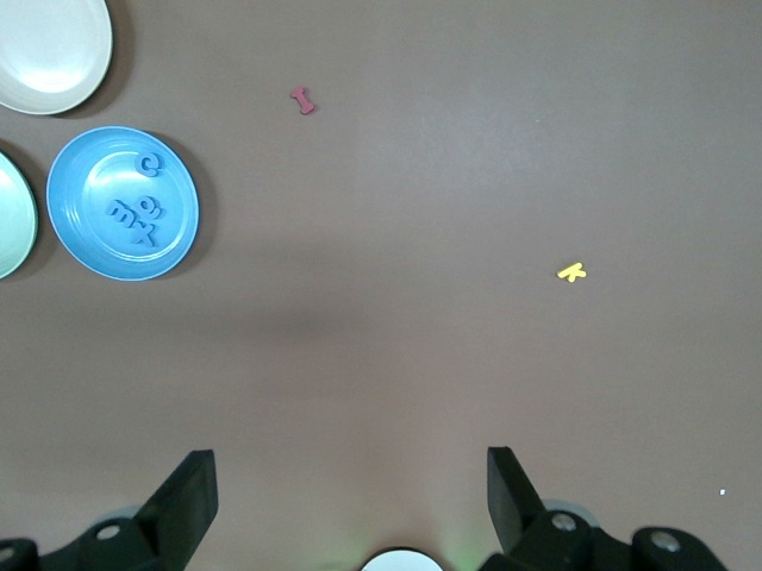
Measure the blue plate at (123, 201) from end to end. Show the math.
Physical size ≈ 19.4 cm
Edges: (123, 127), (123, 278)
Size in the image = 278 - 127 = 151 px
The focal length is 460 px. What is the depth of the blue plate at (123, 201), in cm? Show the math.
Distance from the camera = focal length * physical size / size in the image = 460 * 19.4 / 151 = 59.1 cm
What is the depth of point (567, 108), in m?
0.57
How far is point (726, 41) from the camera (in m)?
0.55
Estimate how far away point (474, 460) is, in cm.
68.6
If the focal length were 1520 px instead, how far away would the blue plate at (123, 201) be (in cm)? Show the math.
Distance from the camera = focal length * physical size / size in the image = 1520 * 19.4 / 151 = 195.3 cm
